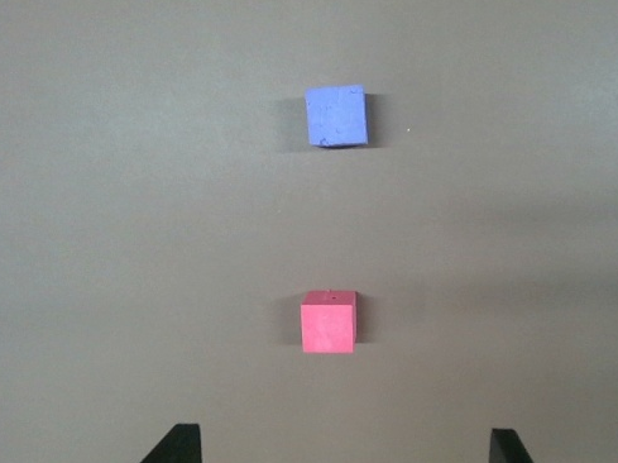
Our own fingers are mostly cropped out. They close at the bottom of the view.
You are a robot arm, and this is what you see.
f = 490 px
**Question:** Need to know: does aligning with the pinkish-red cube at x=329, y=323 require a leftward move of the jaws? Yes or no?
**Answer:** Yes.

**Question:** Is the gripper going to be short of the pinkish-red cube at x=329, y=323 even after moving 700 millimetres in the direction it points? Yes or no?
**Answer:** No.

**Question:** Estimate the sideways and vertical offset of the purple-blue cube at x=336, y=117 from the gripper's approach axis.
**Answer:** The gripper should go 3.3 centimetres to the left and 19.3 centimetres up.

